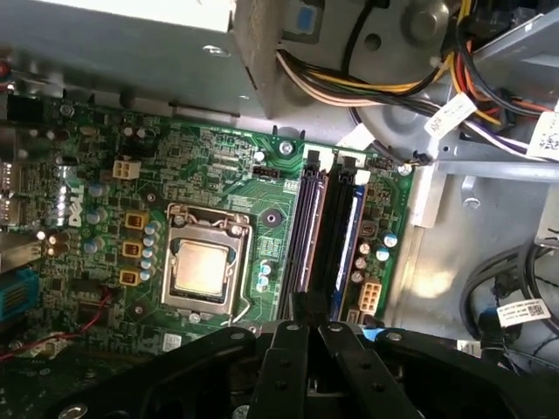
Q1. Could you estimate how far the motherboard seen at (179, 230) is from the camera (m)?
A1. 0.210 meters

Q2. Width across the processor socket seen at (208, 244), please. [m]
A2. 0.050 meters

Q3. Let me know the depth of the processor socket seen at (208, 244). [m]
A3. 0.211 meters

